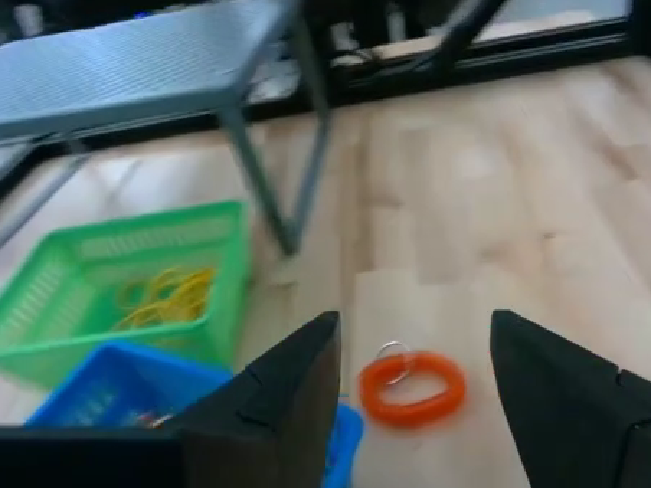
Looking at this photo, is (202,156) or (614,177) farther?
(202,156)

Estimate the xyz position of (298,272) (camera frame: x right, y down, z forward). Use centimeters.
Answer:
(-1.9, 2.1, 34.6)

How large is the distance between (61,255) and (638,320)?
1.257ft

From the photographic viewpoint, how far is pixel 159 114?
0.296 meters

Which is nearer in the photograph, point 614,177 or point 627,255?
point 627,255

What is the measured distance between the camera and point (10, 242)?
0.482 m

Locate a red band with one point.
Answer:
(414, 386)

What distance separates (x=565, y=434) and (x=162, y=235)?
1.051 ft

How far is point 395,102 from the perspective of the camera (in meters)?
0.522

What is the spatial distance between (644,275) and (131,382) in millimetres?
302

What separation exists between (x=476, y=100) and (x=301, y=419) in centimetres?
48.2

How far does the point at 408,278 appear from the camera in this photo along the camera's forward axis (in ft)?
1.030

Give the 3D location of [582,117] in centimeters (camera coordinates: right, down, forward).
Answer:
(24.2, -12.0, 41.5)

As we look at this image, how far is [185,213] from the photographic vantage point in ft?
1.115

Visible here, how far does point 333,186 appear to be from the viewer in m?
0.422

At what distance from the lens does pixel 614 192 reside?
12.93 inches

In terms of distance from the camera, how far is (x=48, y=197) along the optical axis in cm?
53.8

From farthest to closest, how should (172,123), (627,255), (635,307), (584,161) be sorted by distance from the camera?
(172,123) > (584,161) > (627,255) > (635,307)
